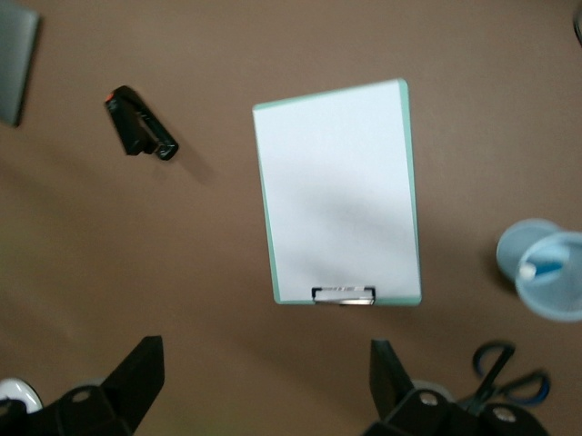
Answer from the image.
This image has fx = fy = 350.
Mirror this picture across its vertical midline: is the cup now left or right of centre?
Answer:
Left.
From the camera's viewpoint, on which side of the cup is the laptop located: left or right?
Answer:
Left.
